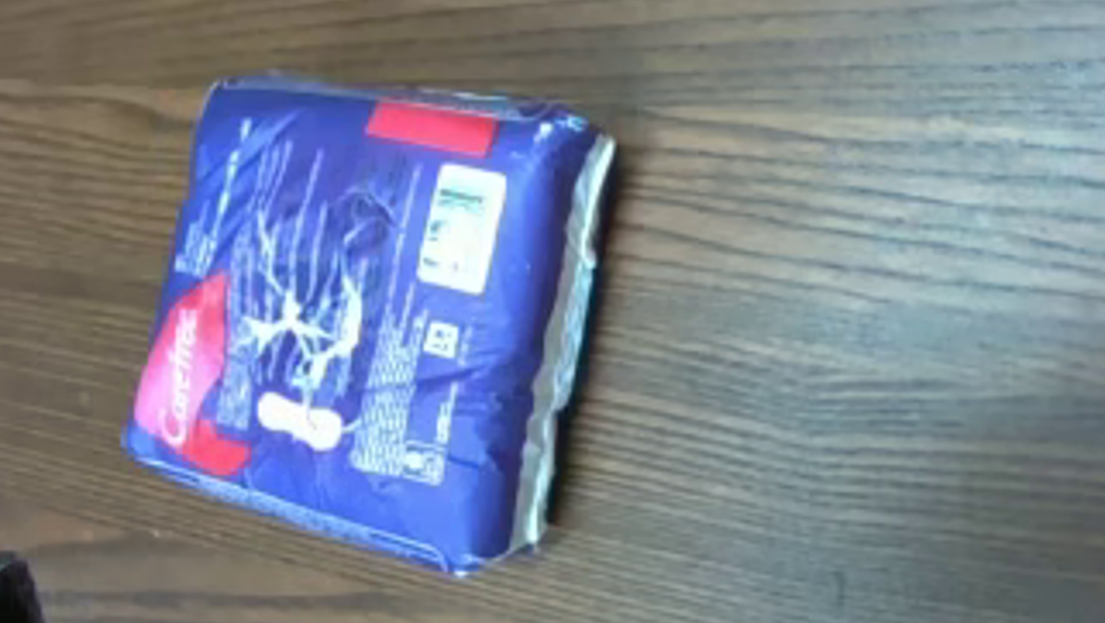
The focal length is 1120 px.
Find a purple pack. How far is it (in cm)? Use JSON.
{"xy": [356, 383], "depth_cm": 30.4}
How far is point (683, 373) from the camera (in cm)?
33.5
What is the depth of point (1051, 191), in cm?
30.2
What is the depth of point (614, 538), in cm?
33.9
